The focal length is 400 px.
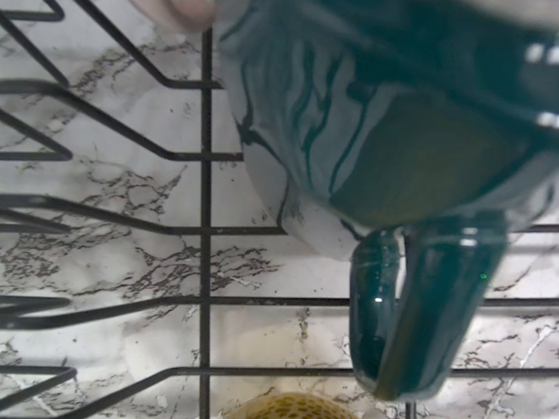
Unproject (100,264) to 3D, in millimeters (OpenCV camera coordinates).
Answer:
(-80, 24, 177)

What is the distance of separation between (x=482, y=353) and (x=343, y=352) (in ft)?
0.197

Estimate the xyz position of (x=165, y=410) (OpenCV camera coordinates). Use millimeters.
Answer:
(-51, 84, 169)

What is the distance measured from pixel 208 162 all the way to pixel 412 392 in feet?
0.412

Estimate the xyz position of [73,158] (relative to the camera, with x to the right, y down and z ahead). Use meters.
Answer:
(-0.091, -0.020, 0.183)

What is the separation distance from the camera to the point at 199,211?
0.585ft

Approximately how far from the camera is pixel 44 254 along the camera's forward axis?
178 mm

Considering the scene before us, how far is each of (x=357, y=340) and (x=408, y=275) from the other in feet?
0.107

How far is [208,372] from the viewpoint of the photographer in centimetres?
17.0

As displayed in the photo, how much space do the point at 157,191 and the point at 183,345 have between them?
2.54 inches

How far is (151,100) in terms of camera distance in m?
0.184

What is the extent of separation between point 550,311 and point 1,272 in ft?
0.797

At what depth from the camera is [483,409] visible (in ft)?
0.543

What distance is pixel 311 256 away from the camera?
0.175 m

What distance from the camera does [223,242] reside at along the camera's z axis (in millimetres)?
177

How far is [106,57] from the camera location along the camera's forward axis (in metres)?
0.187

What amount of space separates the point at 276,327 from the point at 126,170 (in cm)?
9.3

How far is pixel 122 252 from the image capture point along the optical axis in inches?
6.98
